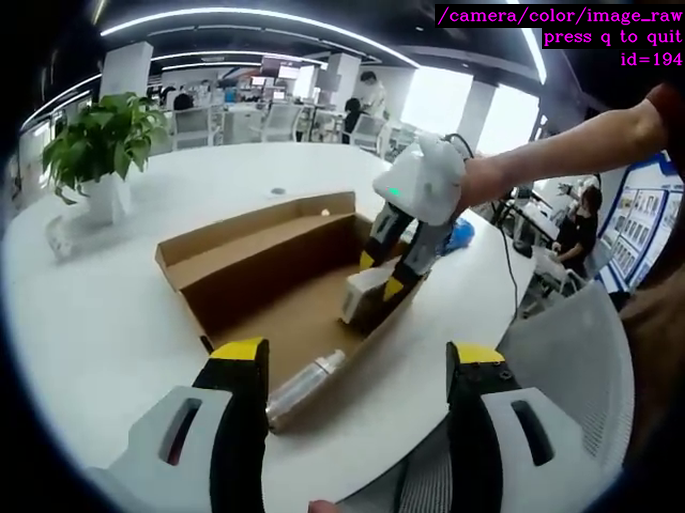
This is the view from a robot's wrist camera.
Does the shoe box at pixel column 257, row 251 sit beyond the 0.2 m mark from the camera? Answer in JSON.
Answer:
{"answer": true}
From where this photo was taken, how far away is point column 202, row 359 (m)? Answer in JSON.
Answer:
{"answer_m": 0.199}
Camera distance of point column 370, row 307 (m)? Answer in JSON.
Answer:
{"answer_m": 0.280}
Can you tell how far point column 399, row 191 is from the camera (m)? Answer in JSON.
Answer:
{"answer_m": 0.188}
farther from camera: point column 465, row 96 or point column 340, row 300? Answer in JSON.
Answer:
{"answer": "point column 465, row 96"}
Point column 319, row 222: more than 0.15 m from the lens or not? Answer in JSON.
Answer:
{"answer": true}
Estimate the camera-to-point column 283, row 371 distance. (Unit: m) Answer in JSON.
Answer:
{"answer_m": 0.221}
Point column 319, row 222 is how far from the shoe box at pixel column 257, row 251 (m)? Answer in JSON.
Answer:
{"answer_m": 0.117}
